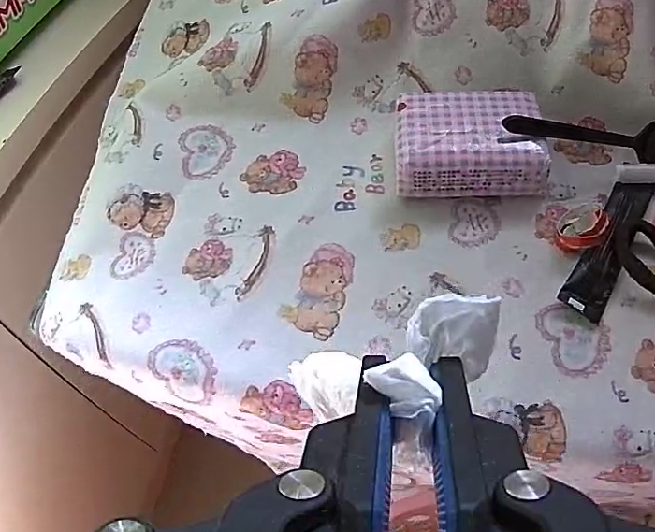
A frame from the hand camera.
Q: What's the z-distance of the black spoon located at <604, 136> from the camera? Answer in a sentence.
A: It's roughly 255 millimeters from the lens.
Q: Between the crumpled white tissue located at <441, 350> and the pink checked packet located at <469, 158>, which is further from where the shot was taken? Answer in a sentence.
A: The pink checked packet is the more distant one.
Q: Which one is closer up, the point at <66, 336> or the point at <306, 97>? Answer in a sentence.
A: The point at <66, 336> is nearer the lens.
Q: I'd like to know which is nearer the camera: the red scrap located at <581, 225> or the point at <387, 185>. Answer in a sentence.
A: The red scrap located at <581, 225> sits closer.
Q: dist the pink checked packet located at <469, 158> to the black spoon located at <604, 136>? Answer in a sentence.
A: They're about 73 millimeters apart.
